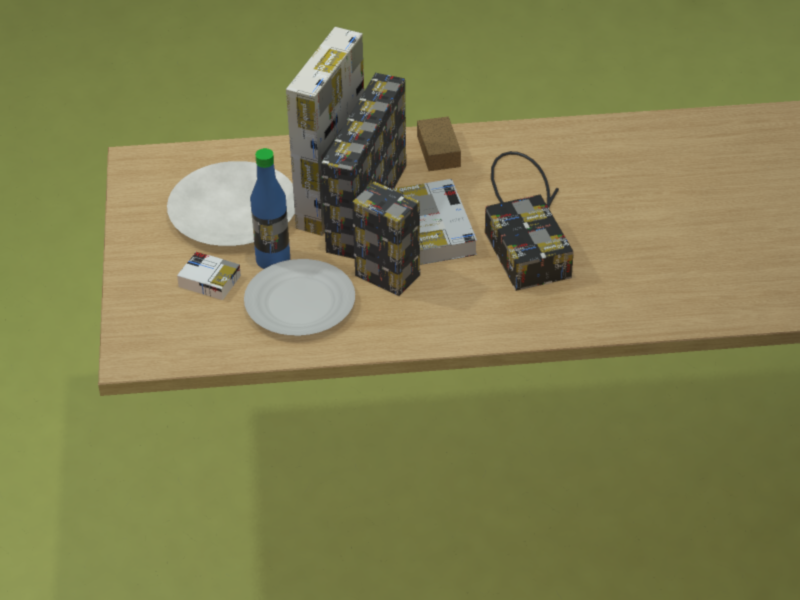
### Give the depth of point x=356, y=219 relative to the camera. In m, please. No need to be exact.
2.9 m

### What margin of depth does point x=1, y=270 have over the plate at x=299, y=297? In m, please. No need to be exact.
1.2 m

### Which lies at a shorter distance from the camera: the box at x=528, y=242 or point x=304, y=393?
the box at x=528, y=242

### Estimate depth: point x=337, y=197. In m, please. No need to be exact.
3.0 m

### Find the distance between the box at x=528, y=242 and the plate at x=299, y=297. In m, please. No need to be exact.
0.4 m

